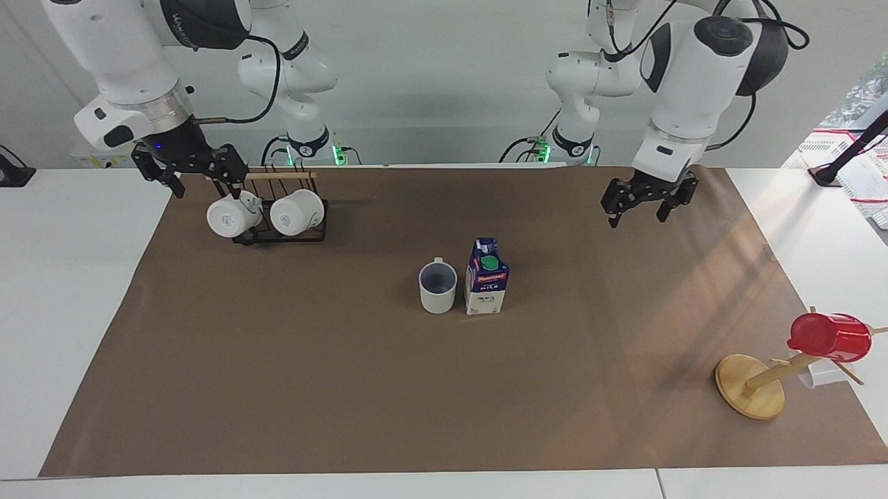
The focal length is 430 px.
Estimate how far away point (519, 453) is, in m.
0.80
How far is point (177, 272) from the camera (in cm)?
102.1
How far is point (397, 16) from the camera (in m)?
1.49
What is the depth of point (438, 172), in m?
1.24
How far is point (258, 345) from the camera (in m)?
0.92
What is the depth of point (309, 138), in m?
1.25
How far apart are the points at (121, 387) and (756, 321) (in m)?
1.38
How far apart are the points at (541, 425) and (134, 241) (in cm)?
106.1
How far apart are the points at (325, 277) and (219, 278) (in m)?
0.25
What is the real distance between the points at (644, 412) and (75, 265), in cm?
133.1
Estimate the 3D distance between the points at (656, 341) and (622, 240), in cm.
27.6
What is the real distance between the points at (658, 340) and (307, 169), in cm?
108.3
